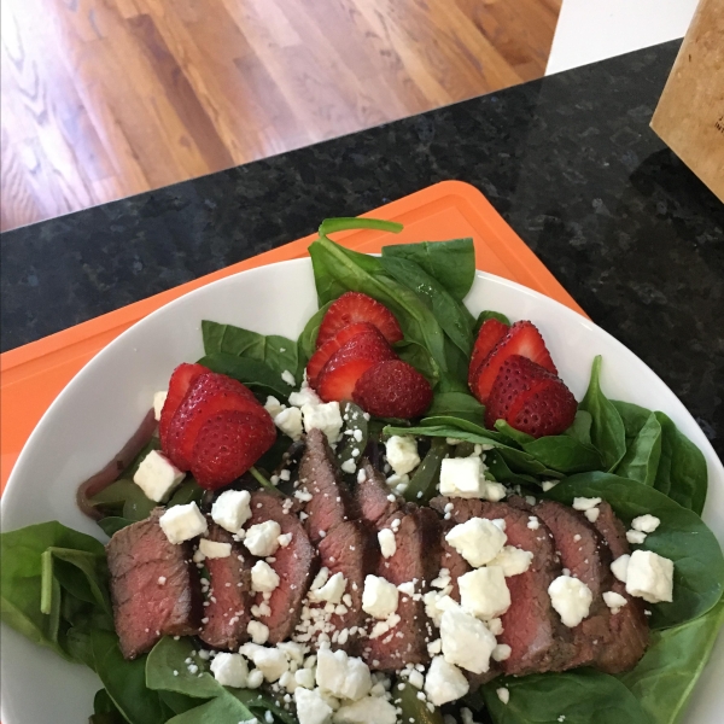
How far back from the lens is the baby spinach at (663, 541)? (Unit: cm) ~36.9 cm
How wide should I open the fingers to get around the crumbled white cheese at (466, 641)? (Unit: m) ~0.016 m
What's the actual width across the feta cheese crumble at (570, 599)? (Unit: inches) ~0.6 in
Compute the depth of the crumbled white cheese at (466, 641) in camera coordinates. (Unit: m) ~0.346 m
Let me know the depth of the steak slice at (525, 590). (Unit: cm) ~36.4 cm
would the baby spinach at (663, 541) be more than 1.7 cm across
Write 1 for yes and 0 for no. 1
